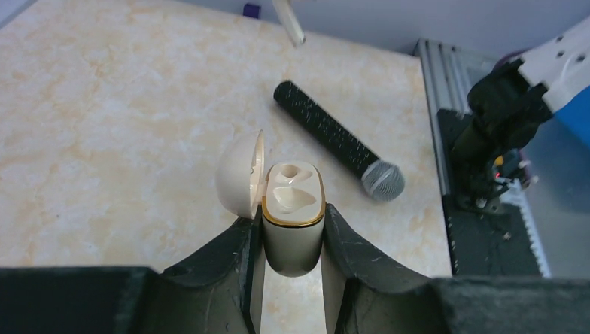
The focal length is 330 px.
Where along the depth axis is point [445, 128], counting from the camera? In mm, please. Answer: 530 mm
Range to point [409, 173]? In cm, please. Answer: 47.4 cm
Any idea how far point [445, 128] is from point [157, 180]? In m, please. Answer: 0.442 m
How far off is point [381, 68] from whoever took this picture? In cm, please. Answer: 61.4 cm
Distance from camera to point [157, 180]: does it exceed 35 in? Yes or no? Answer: no
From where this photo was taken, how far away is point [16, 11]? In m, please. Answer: 0.542 m
